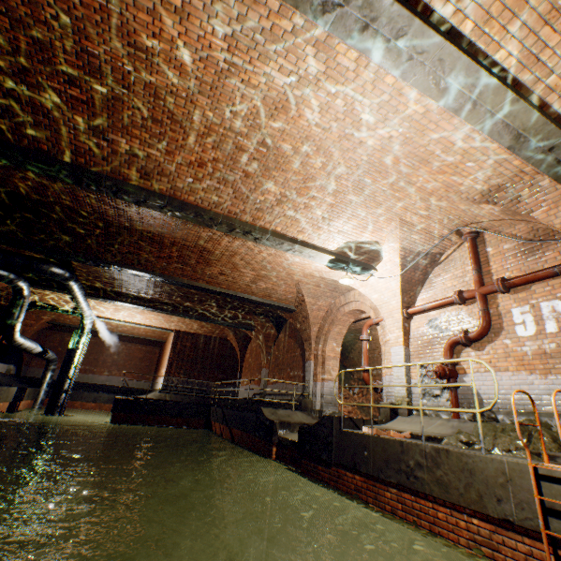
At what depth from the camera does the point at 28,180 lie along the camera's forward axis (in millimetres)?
7079

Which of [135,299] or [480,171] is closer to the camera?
[480,171]

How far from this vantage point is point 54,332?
2541 cm

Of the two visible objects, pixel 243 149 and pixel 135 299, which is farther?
pixel 135 299

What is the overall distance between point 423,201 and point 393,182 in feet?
3.28

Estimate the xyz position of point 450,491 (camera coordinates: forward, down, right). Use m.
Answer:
(4.35, 3.05, 2.47)

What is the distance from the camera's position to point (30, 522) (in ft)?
41.3

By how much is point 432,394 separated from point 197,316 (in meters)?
12.0

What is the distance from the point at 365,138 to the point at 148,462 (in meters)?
17.7

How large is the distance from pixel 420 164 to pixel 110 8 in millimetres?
5191

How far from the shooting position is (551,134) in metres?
4.28

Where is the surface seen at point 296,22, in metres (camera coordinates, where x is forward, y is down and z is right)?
(3.49, -3.03, 0.19)

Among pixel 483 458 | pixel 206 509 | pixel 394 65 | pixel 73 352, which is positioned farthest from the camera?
pixel 73 352

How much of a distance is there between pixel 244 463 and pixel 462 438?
28.0ft

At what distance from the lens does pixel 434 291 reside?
823 centimetres

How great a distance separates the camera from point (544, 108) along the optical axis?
409 centimetres

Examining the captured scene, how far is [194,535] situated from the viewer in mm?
12135

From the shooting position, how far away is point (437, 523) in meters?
4.47

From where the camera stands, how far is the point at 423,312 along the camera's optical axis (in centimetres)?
837

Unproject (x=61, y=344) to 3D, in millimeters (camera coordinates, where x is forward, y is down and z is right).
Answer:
(25362, 5342, -18471)

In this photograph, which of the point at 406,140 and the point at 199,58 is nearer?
the point at 199,58

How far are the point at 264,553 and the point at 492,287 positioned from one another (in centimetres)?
945

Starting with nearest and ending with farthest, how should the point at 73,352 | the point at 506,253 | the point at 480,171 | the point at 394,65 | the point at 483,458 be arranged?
the point at 394,65 < the point at 483,458 < the point at 480,171 < the point at 506,253 < the point at 73,352
